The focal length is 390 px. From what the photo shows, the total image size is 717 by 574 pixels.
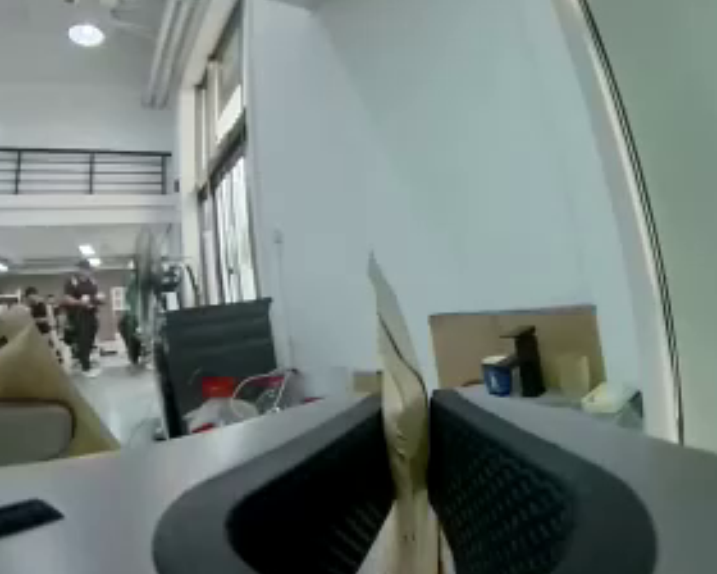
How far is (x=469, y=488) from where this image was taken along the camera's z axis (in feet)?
0.304

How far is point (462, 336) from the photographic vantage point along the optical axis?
123.1 cm

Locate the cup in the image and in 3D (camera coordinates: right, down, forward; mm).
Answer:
(498,375), at (339, 230, 939)

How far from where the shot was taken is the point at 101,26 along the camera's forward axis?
4213 millimetres

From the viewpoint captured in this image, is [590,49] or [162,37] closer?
[590,49]

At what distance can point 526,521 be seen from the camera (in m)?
0.074

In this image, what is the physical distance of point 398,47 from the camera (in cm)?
128.7

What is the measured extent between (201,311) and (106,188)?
487.2 cm

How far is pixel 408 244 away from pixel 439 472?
1343mm

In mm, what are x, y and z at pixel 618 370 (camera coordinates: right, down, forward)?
(590, 221, 793)

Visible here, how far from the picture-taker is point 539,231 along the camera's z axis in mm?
959

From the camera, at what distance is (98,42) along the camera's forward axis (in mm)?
4420

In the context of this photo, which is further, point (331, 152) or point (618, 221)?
point (331, 152)

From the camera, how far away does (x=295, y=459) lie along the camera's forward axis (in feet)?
0.267

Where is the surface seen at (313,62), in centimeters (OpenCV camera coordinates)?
(-27.2, -116.3, 183.0)

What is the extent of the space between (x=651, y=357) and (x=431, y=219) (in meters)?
0.803

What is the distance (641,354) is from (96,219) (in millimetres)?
6407

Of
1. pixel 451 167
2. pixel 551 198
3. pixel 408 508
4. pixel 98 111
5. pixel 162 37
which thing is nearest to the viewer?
pixel 408 508
